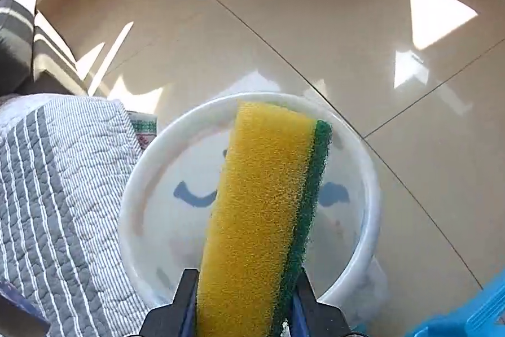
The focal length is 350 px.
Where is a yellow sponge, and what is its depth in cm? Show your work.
Pixel: (263, 212)
Edges: (208, 226), (305, 249)
Size in the image = sqrt((305 - 208)**2 + (249 - 226)**2) = 100 px
Real size ~ 3.1 cm
Depth = focal length * real size / size in the image = 350 * 3.1 / 100 = 10.8 cm
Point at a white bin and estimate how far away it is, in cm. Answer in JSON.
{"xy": [172, 187], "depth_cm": 30.4}
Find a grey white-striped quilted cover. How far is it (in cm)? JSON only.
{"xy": [34, 204], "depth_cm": 35.8}
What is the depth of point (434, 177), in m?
0.501
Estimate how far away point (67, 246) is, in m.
0.316
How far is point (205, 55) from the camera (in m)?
0.778
